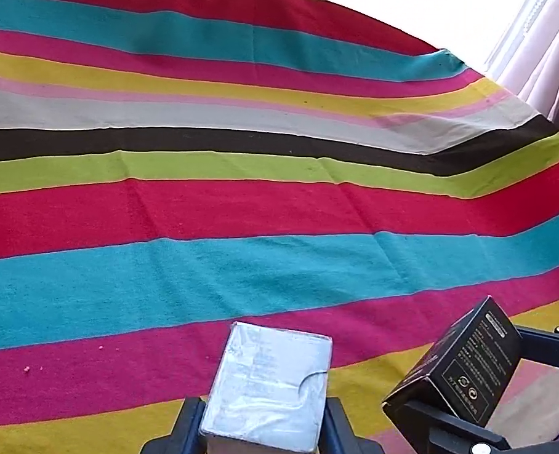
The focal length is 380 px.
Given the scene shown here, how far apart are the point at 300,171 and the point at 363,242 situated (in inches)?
3.61

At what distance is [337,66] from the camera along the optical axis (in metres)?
0.544

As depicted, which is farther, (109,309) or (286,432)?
(109,309)

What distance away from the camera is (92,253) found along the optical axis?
0.208 meters

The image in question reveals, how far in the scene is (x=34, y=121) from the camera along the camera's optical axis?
0.284 m

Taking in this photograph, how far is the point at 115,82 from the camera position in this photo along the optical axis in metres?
0.372

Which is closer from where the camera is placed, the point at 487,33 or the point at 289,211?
the point at 289,211

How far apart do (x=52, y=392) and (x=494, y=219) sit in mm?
497

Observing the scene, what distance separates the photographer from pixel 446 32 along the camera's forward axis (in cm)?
61.4

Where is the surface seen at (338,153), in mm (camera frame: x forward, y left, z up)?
(404, -63, 81)

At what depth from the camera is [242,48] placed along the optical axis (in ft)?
1.570

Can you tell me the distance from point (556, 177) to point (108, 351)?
561 millimetres

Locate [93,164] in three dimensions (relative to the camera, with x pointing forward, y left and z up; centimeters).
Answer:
(26.7, 14.0, 5.4)

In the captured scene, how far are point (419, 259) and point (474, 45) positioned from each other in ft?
2.033

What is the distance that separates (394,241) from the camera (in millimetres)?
314

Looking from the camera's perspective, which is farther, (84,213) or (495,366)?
(84,213)

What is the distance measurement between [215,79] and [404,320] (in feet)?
1.180

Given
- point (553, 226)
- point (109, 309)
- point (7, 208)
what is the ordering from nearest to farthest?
point (109, 309), point (7, 208), point (553, 226)

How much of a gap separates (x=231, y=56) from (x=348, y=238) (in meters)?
0.320

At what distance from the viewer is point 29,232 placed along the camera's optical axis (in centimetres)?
20.3

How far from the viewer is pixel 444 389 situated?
0.128 m

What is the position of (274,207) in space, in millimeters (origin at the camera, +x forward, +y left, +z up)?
(294, 3, 16)

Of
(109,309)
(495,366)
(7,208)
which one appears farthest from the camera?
(7,208)
